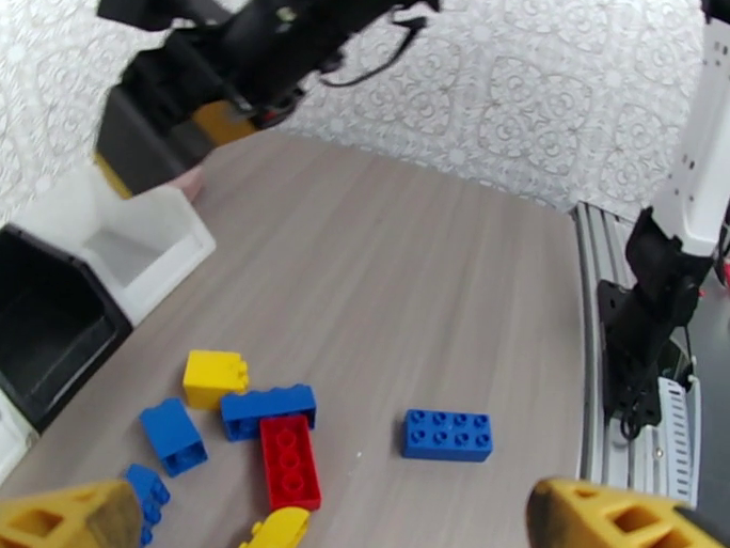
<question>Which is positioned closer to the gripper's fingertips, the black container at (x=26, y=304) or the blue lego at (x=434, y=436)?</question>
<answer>The blue lego.</answer>
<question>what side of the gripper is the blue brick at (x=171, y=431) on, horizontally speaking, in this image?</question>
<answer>Left.</answer>
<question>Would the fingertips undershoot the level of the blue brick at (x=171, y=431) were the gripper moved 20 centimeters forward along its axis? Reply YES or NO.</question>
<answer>NO.</answer>
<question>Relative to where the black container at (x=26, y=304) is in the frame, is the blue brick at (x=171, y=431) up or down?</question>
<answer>Down.</answer>
